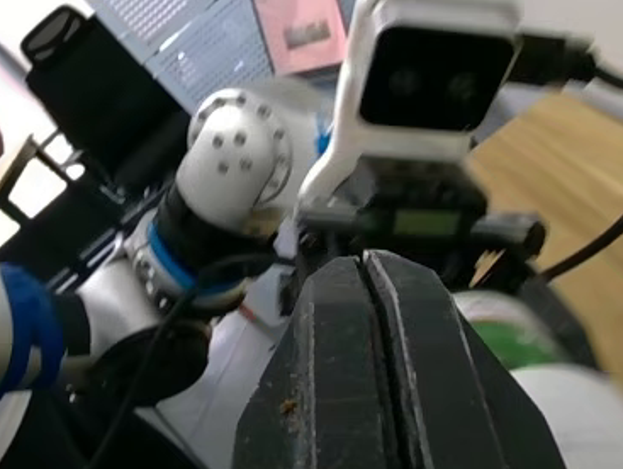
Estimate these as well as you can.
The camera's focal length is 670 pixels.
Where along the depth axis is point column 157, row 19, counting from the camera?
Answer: About 1.538 meters.
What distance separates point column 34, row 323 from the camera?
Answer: About 0.341 meters.
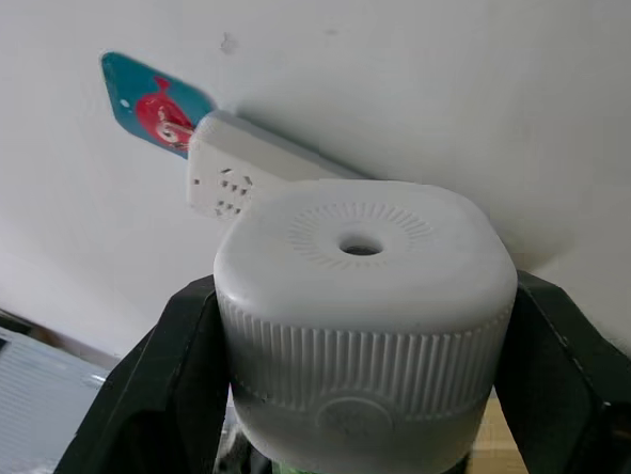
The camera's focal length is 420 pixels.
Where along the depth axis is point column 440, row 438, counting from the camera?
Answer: About 0.077 meters.
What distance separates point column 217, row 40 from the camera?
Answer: About 0.221 meters.
